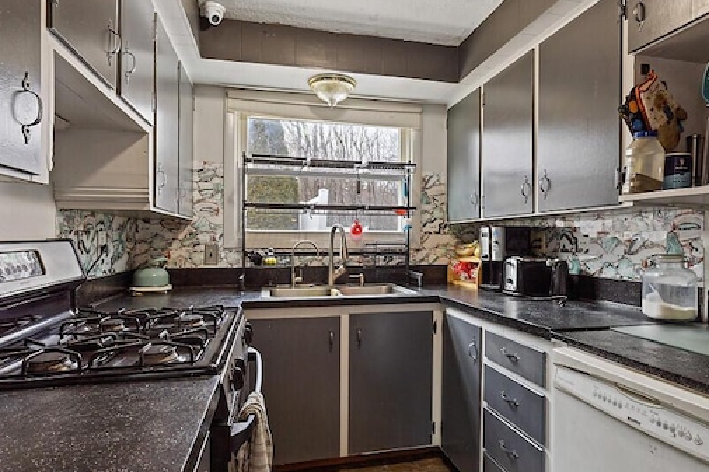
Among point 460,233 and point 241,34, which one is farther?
point 460,233

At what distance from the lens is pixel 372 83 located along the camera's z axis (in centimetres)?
277

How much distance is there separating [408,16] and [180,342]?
203 centimetres

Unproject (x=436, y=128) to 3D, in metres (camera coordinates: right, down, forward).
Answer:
(0.57, -0.74, 3.16)

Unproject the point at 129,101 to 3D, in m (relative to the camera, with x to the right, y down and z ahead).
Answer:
(-0.73, -0.44, 1.56)

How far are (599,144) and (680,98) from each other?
285mm

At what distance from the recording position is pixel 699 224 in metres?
1.65

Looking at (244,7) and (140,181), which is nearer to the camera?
(140,181)

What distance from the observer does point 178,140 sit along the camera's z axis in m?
2.40

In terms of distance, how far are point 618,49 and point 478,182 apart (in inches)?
44.9

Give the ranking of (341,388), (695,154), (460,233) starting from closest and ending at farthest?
(695,154)
(341,388)
(460,233)

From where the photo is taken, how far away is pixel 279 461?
2.27 meters

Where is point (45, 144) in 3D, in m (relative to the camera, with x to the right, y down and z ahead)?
(-0.67, -0.20, 1.05)

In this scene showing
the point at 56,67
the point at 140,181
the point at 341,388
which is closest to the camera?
the point at 56,67

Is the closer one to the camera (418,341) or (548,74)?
(548,74)

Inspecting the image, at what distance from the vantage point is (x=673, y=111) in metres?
1.46

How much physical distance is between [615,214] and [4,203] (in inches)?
90.8

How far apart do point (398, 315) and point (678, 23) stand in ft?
5.47

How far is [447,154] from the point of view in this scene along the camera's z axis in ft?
10.3

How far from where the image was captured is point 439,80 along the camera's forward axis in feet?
8.90

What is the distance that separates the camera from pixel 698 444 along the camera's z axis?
0.92 metres

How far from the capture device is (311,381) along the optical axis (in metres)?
2.31

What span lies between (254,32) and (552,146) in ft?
5.39
